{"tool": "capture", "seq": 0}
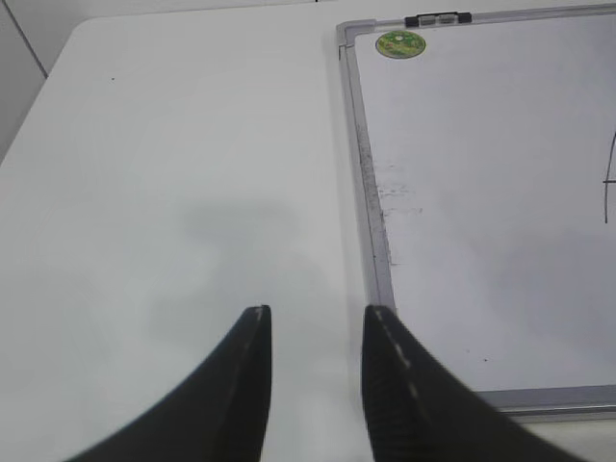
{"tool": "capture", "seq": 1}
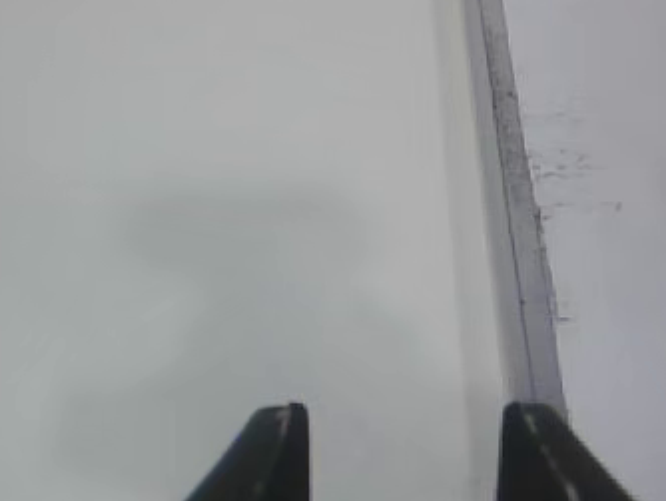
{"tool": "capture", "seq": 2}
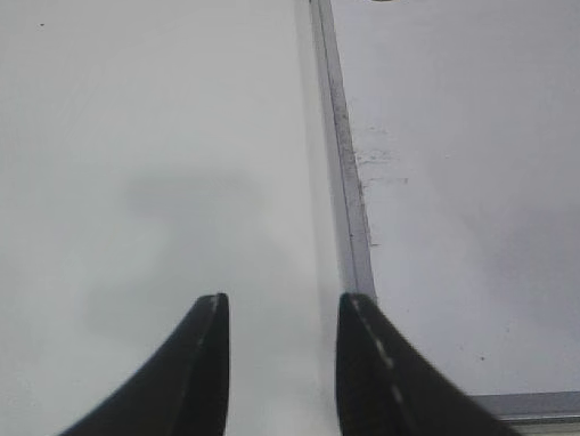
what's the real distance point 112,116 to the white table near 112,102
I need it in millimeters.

Roughly 18 millimeters in a straight line.

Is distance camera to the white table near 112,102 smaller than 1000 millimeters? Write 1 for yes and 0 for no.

1

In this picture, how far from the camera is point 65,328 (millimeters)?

It's about 347 millimeters away.

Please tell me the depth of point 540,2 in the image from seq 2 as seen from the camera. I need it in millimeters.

Roughly 516 millimeters.

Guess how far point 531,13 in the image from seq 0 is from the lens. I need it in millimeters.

Maybe 572 millimeters.

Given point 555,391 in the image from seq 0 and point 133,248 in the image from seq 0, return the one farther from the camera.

Point 133,248 in the image from seq 0 is more distant.

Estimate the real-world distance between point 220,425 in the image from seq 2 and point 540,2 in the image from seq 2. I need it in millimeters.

Approximately 529 millimeters.

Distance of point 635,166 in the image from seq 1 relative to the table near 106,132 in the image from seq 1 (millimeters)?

Around 236 millimeters, point to point.

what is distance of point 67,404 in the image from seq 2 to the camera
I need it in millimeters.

The depth is 319 millimeters.

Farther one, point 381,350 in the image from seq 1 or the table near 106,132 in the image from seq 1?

The table near 106,132 in the image from seq 1 is farther.

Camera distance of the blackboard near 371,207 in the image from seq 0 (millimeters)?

Depth: 406 millimeters.

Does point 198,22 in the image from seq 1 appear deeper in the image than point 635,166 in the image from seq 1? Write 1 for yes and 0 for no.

1

